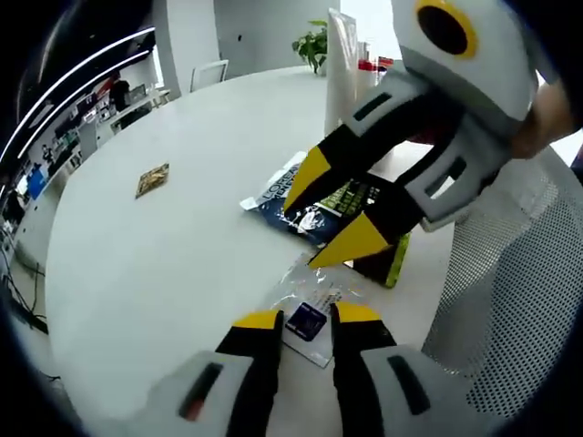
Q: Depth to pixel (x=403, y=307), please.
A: It's 11.9 cm away.
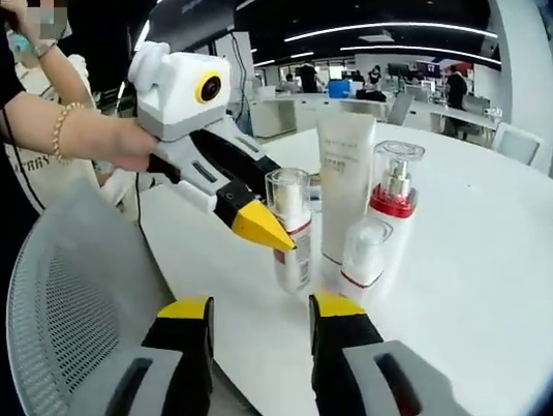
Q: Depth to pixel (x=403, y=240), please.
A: It's 16.0 cm away.
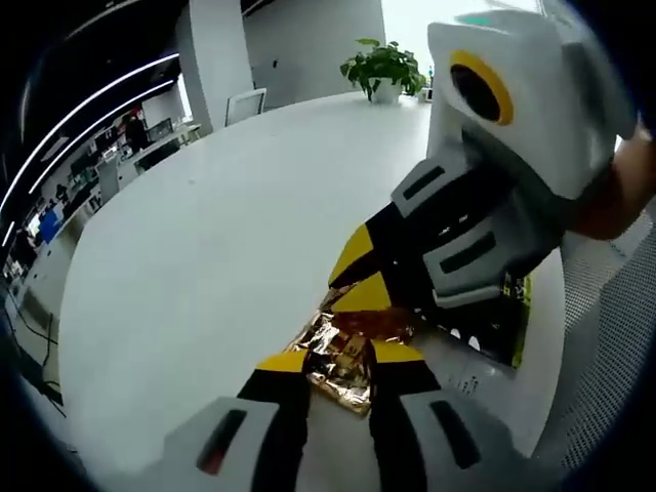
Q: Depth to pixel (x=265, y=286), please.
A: It's 16.5 cm away.
